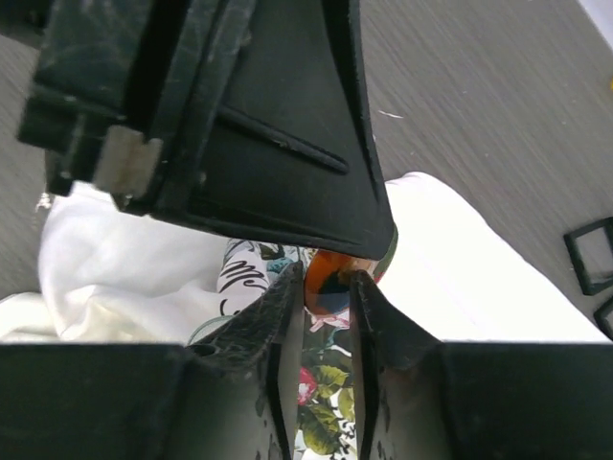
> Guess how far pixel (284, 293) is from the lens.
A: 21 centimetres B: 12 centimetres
B
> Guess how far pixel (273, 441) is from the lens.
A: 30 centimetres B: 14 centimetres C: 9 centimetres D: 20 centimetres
C
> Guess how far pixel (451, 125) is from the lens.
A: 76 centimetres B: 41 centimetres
B
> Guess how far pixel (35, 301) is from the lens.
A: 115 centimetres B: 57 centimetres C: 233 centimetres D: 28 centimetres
D
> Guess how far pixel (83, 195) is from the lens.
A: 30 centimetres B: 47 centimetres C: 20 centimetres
A
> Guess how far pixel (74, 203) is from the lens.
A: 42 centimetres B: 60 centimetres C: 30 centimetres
C
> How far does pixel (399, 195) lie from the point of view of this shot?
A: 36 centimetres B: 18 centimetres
A
